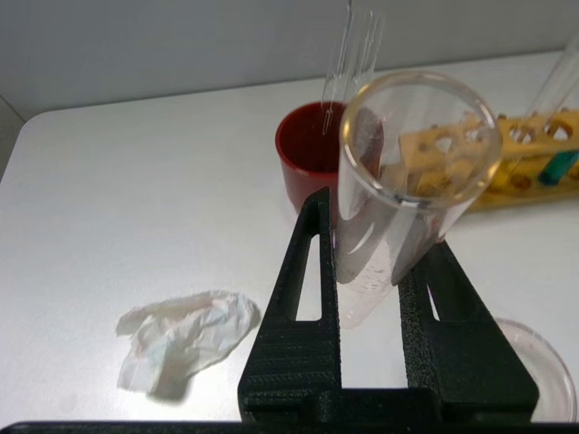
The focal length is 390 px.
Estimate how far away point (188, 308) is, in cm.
32.4
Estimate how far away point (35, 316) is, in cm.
33.5
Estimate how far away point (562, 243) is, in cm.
35.4
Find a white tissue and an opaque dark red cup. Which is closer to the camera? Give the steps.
White tissue: pixel (187, 330), depth ≈ 31.2 cm
Opaque dark red cup: pixel (308, 148), depth ≈ 35.1 cm
Comparison: 31.2 < 35.1
Answer: white tissue
